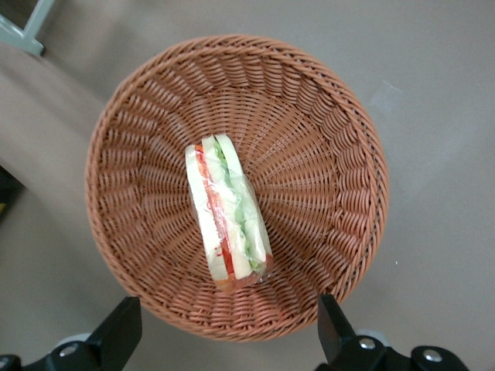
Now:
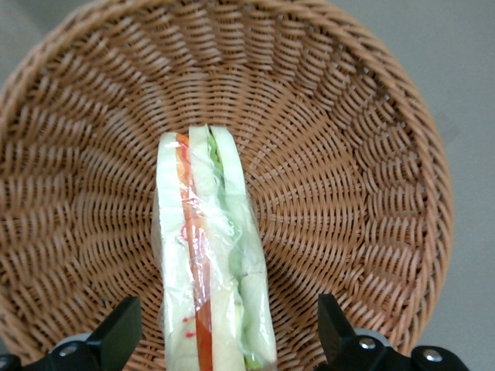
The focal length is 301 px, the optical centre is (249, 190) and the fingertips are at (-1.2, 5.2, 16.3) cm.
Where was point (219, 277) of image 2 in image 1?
[230, 224]
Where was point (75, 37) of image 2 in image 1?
[137, 85]
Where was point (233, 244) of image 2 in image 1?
[236, 206]
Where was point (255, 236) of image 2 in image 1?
[250, 199]
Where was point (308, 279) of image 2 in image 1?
[305, 224]
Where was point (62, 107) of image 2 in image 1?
[128, 126]
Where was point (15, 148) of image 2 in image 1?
[107, 153]
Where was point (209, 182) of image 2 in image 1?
[219, 173]
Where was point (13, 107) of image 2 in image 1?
[104, 130]
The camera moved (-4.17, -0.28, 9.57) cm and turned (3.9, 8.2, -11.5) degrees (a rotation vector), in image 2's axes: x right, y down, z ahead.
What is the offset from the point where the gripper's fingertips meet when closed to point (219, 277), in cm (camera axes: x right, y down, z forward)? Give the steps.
Match in image 1: (230, 224)
Lens distortion: small
Without the rotation = (230, 224) rotated by (-3.9, -8.2, 11.5) degrees = (177, 237)
Disparity in x = 177 − 219 = -42 px
Pixels from centre = 177 − 249 = -72 px
Depth = (focal length × move right − pixels from centre × move ahead) / disparity = (301 × (-4.17) − (-72) × 9.57) / (-42) = (-1255.17 − (-689.04)) / (-42) = -566.13 / (-42) = 13.5 cm
Right of the camera = (x − centre x) × depth / focal length = (219 − 249) × 13.5 / 301 = -1.3 cm
Down from the camera = (y − centre y) × depth / focal length = (277 − 190) × 13.5 / 301 = 3.9 cm
From the fingertips = (right, down, depth) − fingertips = (-1.3, 3.9, 13.5) − (-1.2, 5.2, 16.3) = (-0.1, -1.3, -2.8) cm
Between the fingers? maybe
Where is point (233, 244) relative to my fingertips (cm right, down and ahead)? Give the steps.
Match in image 1: (236, 206)
Lens distortion: small
Without the rotation = (236, 206) rotated by (-3.9, -8.2, 11.5) degrees = (187, 220)
Disparity in x = 187 − 233 = -46 px
Pixels from centre = 187 − 249 = -62 px
Depth = (focal length × move right − pixels from centre × move ahead) / disparity = (301 × (-4.17) − (-62) × 9.57) / (-46) = (-1255.17 − (-593.34)) / (-46) = -661.83 / (-46) = 14.4 cm
Right of the camera = (x − centre x) × depth / focal length = (233 − 249) × 14.4 / 301 = -0.8 cm
Down from the camera = (y − centre y) × depth / focal length = (244 − 190) × 14.4 / 301 = 2.6 cm
From the fingertips = (right, down, depth) − fingertips = (-0.8, 2.6, 14.4) − (-1.2, 5.2, 16.3) = (0.4, -2.6, -1.9) cm
Between the fingers? no
